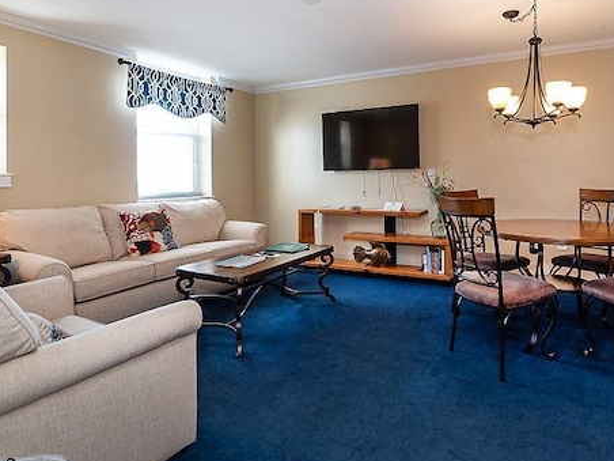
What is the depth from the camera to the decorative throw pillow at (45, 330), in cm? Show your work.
Edge pixels: (25, 312), (66, 338)
Real span across the view: about 18.2 cm
Apparent span = sqrt((66 - 25)^2 + (338 - 312)^2) = 49 px
Focal length: about 410 px
Distance from the camera = focal length * real span / apparent span = 410 * 18.2 / 49 = 152.3 cm
